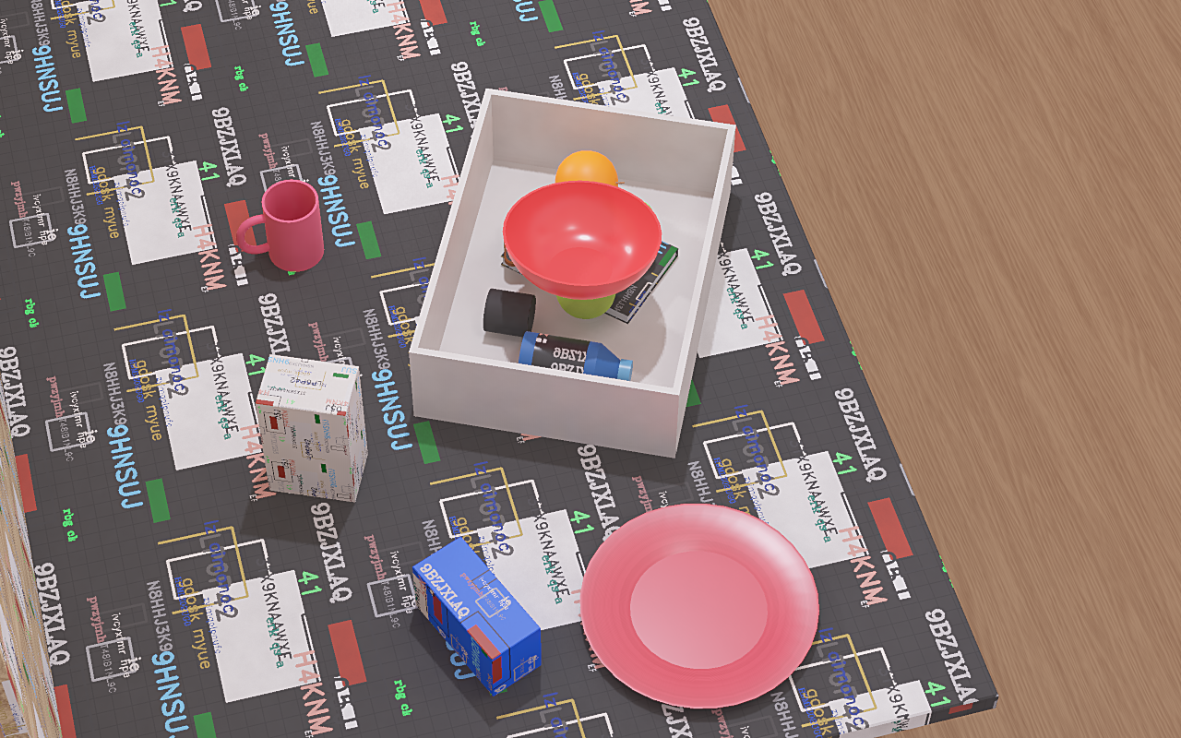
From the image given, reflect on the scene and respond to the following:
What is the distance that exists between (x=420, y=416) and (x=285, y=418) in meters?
0.223

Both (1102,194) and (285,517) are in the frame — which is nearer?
(285,517)

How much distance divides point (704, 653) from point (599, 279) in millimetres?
458

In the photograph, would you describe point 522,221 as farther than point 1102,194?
No

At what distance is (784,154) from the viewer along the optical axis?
13.873 feet

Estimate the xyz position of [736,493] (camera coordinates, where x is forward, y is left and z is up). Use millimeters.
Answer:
(2830, -162, -138)

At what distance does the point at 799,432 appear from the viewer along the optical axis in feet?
9.451

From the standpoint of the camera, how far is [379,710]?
2663 millimetres

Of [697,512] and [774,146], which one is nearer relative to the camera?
[697,512]

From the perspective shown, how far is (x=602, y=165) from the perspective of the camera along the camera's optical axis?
2.975 metres

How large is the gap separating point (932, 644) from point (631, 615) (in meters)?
0.322

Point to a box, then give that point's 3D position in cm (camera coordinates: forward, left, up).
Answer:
(312, 427), at (271.3, 29.6, -6.2)

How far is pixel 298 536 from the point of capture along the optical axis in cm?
279.1

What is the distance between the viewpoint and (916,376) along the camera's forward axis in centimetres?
395.7

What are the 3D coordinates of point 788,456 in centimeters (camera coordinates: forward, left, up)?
(286.1, -22.2, -9.8)

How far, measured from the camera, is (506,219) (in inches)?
113.15

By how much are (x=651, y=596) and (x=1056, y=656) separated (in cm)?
111.0

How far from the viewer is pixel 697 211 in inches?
120.85

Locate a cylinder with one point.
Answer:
[508, 312]
